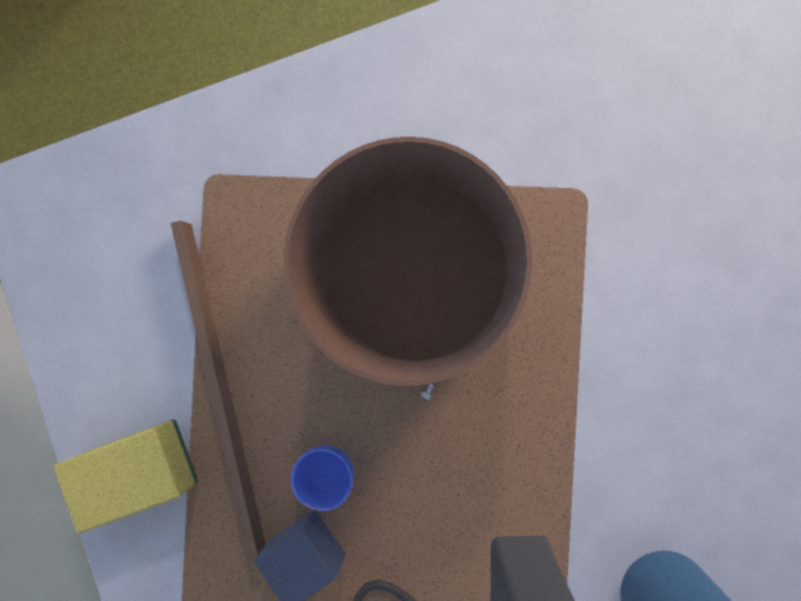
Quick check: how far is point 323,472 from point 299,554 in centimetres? 6.4 cm.
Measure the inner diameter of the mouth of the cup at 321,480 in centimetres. 4.4 cm.
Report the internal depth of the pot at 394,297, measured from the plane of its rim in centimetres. 11.4 cm.
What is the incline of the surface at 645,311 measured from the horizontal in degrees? 0 deg.
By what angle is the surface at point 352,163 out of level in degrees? 89 deg.
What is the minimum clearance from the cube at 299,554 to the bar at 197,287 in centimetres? 0.5 cm.
